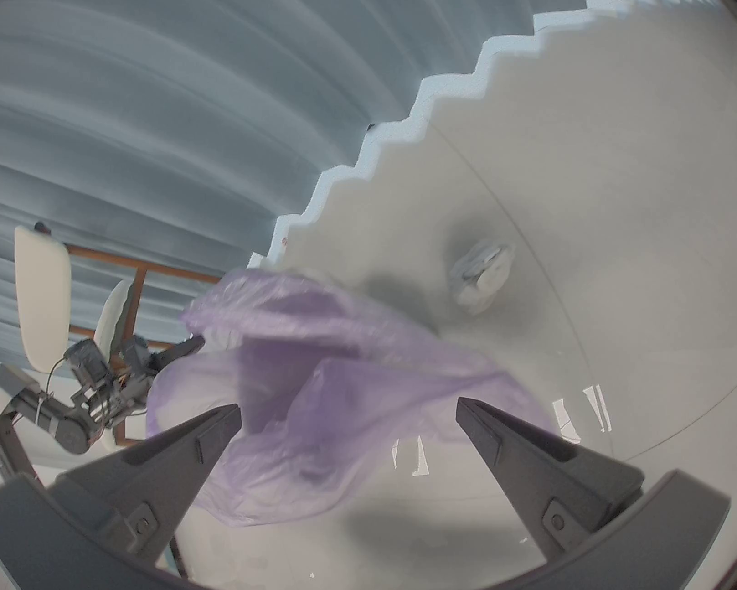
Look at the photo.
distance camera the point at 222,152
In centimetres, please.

45.5 centimetres

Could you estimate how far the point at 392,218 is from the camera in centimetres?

47.8 centimetres

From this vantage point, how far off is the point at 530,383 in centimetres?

28.9 centimetres

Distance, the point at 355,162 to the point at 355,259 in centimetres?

27.7 centimetres

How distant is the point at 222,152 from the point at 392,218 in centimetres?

44.4 centimetres

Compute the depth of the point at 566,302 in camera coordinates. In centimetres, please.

28.0 centimetres

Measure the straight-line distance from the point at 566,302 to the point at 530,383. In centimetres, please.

12.4 centimetres

